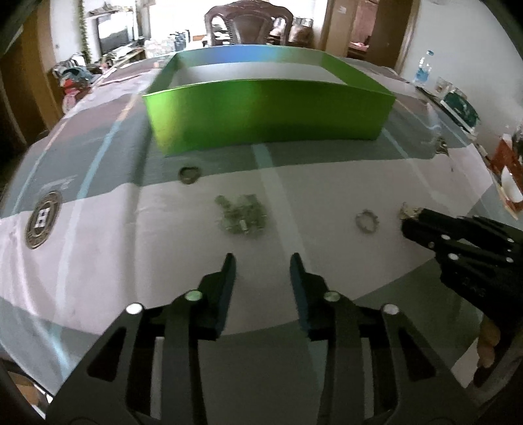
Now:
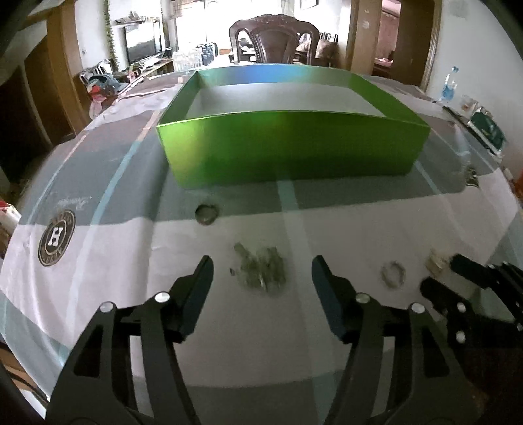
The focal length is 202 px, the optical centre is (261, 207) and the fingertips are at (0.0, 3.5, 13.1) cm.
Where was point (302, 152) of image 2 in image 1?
[275, 116]
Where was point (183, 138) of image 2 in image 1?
[168, 106]
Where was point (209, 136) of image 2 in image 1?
[191, 103]
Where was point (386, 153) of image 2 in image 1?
[353, 118]
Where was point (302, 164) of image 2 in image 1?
[276, 129]
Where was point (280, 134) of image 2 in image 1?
[255, 101]
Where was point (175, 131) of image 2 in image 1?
[160, 100]
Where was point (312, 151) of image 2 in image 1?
[285, 115]
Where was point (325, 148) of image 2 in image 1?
[296, 112]
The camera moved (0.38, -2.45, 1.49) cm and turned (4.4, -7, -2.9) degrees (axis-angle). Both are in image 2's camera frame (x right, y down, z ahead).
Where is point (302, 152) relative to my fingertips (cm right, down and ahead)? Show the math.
Same point in image 1: (275, 116)
Lens distortion: too large to triangulate
Estimated depth ≈ 17.0 cm
Right of the camera ≈ 3.6 cm
Down from the camera ≈ -4.8 cm
From the fingertips = (right, down, depth) - fingertips = (3.6, -4.8, 17.0) - (0.0, 3.5, 13.1) = (3.6, -8.3, 3.9) cm
Is that point where the fingertips would close? no
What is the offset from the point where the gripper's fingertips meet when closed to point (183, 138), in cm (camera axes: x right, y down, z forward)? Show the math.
Same point in image 1: (168, 106)
Lens distortion: too large to triangulate
Estimated depth ≈ 14.3 cm
Right of the camera ≈ -6.1 cm
Down from the camera ≈ -5.4 cm
From the fingertips = (right, down, depth) - fingertips = (-6.1, -5.4, 14.3) - (0.0, 3.5, 13.1) = (-6.1, -8.9, 1.2) cm
Is that point where the fingertips would close? no
